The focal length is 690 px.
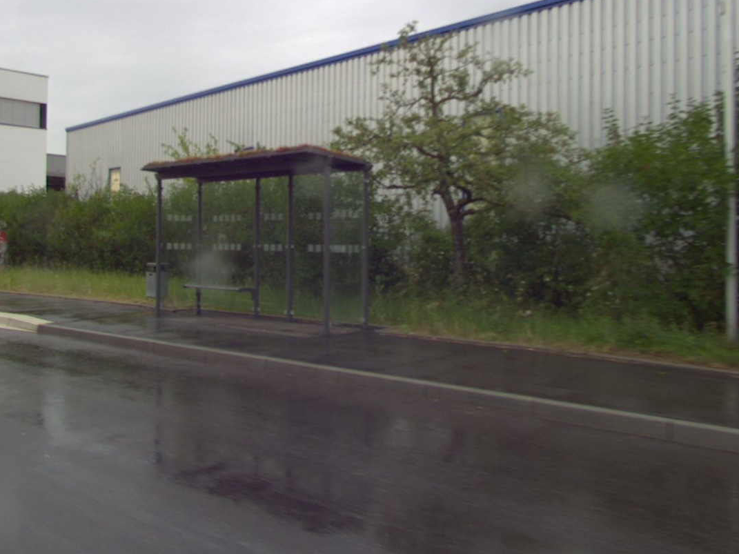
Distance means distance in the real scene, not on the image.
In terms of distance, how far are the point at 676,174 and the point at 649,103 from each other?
17.0 ft

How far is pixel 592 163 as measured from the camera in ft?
36.2

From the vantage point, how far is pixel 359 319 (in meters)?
10.8

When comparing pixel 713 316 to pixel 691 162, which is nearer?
pixel 691 162

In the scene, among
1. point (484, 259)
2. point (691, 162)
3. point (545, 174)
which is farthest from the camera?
point (484, 259)

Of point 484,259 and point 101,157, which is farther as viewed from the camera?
point 101,157

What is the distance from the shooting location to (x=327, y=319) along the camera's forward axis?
11265 millimetres

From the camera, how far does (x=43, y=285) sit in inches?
635

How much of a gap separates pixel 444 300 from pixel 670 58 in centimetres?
569

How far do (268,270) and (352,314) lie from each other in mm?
3374

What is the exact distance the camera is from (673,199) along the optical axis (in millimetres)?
8259

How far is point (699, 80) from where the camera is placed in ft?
39.8

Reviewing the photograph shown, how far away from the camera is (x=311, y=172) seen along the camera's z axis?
35.3 ft

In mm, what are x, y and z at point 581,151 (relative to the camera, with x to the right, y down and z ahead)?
(3368, -1991, 11556)

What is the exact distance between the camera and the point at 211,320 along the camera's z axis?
11.4 m

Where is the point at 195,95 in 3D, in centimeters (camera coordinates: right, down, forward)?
(-565, -572, 2153)

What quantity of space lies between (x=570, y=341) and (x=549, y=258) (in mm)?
2600

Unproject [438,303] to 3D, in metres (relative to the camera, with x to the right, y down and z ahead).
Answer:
(1.12, 0.41, 11.85)

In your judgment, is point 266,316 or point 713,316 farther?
point 266,316

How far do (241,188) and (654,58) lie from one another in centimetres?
799

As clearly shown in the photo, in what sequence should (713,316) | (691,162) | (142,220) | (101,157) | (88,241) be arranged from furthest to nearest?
1. (101,157)
2. (88,241)
3. (142,220)
4. (713,316)
5. (691,162)

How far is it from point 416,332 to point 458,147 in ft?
8.43

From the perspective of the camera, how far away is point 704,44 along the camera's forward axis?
12.1 metres
